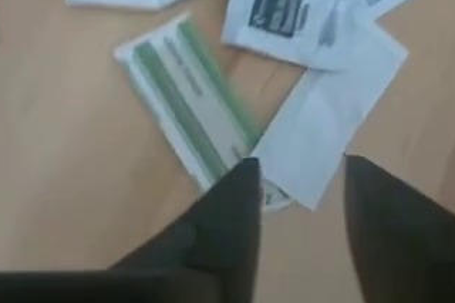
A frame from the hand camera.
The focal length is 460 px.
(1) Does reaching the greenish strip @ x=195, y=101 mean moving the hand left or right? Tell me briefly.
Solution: The lateral correction needed for the greenish strip @ x=195, y=101 is to the left.
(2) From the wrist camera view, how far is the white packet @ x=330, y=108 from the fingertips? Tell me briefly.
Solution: From the end effector fingertips to the white packet @ x=330, y=108 it is 9.0 centimeters.
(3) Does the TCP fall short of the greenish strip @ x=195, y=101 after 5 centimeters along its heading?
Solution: yes
